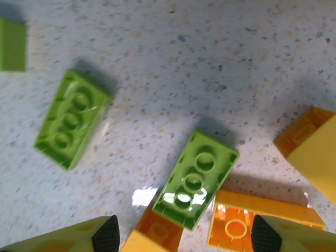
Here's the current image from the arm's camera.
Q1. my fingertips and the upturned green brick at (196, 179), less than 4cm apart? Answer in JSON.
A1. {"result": false}

